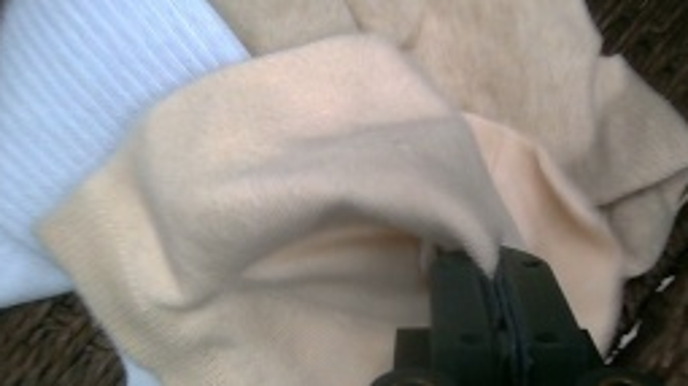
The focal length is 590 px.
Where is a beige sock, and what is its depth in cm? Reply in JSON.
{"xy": [236, 241], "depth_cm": 11.4}
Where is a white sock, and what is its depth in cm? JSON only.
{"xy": [111, 33], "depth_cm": 12.2}
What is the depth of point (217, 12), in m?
0.126
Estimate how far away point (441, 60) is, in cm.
16.2
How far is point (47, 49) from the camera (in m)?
0.122
